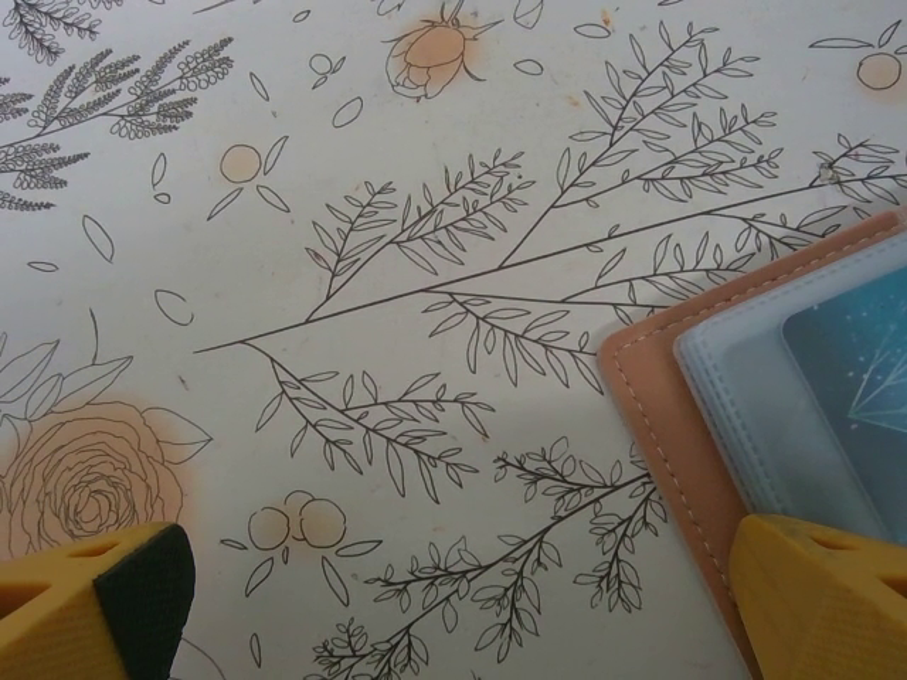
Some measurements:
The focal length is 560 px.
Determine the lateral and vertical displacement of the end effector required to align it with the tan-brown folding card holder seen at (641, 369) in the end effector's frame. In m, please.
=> 0.03 m right, 0.02 m up
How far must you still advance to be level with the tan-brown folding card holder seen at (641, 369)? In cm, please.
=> 2 cm
